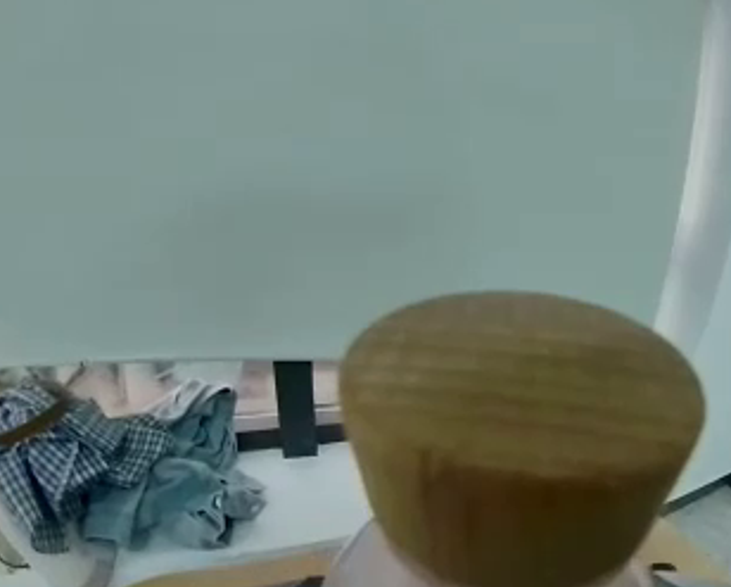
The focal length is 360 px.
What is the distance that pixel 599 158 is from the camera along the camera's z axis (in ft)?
2.233

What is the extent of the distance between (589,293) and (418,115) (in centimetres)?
52.3

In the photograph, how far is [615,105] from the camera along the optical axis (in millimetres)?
664

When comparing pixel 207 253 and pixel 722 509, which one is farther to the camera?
pixel 722 509

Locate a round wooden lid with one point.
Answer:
(523,431)

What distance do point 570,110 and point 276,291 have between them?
673 mm

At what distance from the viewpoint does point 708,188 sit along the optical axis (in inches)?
26.50

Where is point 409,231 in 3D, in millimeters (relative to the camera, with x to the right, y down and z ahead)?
(77, -114, 678)

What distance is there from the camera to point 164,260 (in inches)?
25.00

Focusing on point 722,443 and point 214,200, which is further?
point 722,443

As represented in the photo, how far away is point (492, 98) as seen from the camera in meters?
0.648

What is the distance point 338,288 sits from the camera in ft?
2.245

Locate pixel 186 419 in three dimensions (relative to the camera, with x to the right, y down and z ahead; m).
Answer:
(-0.350, 0.216, 0.660)

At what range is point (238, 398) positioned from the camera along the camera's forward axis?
0.846 meters

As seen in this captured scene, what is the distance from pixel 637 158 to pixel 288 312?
0.823 m

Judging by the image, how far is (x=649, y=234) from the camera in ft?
2.350

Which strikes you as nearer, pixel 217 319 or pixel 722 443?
pixel 217 319

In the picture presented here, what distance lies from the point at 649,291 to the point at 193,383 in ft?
3.529
